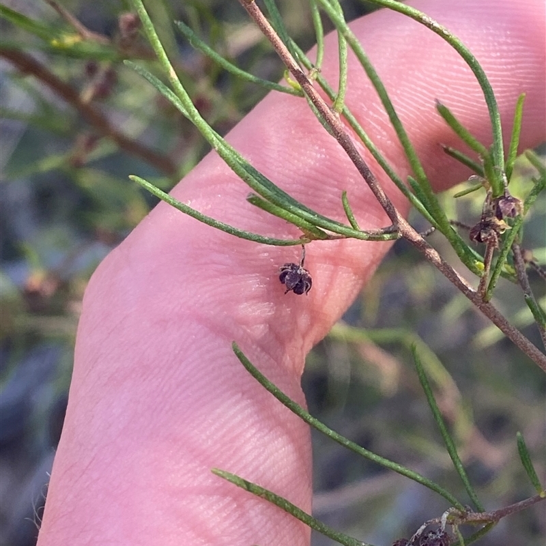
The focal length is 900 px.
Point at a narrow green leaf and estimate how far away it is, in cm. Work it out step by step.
Pixel: (340, 437)
Opposite edges: (231, 345), (463, 509)
Span in pixels = √((463 − 231)² + (509 − 345)²) = 284 px
Actual span ≈ 2.3 cm
Depth = focal length × actual span / span in pixels = 900 × 2.3 / 284 = 7.3 cm
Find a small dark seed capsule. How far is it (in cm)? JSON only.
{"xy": [296, 277], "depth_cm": 8.6}
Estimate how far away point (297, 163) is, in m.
0.098
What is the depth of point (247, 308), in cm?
9.4
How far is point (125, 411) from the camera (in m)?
0.089
